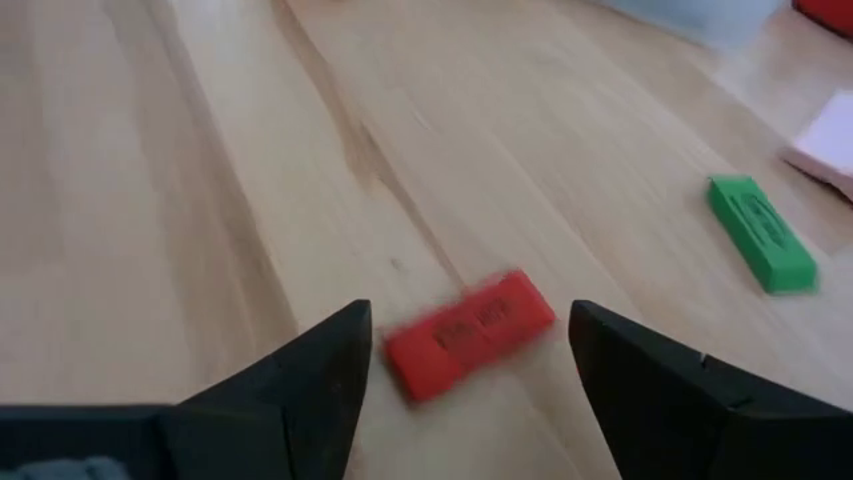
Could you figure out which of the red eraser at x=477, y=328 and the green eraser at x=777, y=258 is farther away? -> green eraser
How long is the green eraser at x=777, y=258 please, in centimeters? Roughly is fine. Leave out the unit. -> 5
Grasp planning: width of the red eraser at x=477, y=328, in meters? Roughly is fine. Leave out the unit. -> 0.02
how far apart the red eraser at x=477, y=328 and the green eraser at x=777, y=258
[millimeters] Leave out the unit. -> 118
